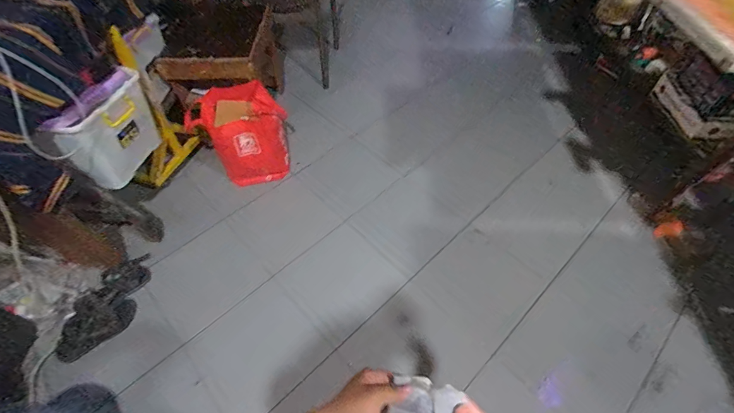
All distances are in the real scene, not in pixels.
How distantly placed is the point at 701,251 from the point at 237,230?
2.094 meters

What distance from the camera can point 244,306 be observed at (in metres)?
1.466

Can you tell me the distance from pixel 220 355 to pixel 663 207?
2.094 metres

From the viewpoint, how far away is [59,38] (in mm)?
1112

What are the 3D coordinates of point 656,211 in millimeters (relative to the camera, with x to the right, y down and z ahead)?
(1378, 26, 1675)

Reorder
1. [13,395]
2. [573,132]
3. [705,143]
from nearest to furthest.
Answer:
[13,395], [705,143], [573,132]

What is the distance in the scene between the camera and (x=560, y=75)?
245.1cm

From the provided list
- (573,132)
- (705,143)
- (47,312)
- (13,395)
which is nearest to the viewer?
(13,395)

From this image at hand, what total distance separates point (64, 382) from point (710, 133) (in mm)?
2721

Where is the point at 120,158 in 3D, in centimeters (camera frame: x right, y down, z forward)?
(-100.9, -19.6, 144.4)

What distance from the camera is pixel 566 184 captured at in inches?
71.61

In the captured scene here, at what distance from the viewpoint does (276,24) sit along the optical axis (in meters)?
1.644

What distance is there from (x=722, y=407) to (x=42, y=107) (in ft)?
8.310

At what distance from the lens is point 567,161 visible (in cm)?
186.0

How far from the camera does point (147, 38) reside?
161.2 cm

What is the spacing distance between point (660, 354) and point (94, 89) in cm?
223.6

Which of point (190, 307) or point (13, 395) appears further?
point (190, 307)

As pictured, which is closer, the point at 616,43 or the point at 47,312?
the point at 47,312

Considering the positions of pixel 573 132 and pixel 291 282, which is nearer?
pixel 291 282

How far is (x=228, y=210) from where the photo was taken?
1737 mm

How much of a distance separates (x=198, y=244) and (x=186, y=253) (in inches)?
2.63

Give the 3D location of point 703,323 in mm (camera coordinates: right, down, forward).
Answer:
(1349, 470, 1412)

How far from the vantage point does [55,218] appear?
1.331m
